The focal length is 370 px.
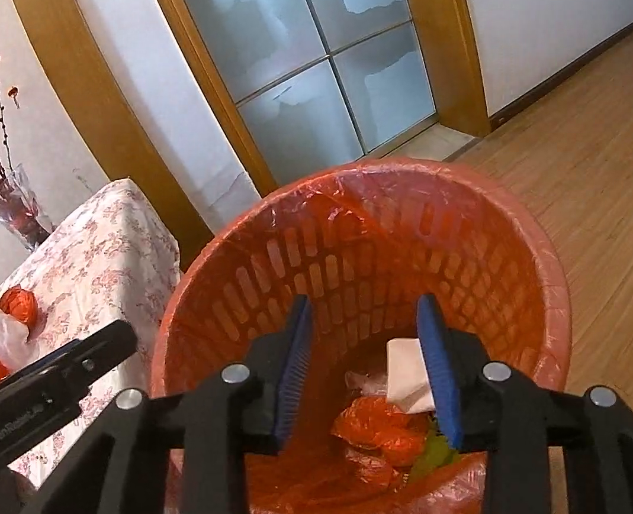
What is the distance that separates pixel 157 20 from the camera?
75.1 centimetres

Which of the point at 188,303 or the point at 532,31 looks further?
the point at 532,31

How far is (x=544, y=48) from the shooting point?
1390 millimetres

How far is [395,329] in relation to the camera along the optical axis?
426 millimetres

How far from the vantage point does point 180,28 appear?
78.4 cm

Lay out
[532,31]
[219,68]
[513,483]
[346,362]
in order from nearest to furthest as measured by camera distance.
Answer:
[513,483]
[346,362]
[219,68]
[532,31]

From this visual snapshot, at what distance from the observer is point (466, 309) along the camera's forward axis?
0.341 m

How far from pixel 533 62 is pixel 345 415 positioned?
1.867 metres

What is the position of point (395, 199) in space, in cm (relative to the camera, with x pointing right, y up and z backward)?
(6.7, 4.9, -30.2)

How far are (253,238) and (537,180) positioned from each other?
50.69 inches

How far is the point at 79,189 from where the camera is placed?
89.2cm

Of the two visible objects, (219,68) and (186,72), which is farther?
(219,68)

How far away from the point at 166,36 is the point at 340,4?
776 millimetres

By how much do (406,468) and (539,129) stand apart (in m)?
1.621

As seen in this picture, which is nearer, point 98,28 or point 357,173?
point 357,173

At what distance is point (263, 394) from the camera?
0.079 m

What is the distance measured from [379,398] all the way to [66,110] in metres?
0.997

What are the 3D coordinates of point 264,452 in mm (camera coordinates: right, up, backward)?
(-12, -42, -70)

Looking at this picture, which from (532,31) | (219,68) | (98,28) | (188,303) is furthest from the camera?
(532,31)

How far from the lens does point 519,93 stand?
147.2 cm

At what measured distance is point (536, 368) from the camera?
0.460 ft

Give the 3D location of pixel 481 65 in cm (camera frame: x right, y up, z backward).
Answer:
(69.7, 82.0, -128.8)

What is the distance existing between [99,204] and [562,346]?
0.611 m
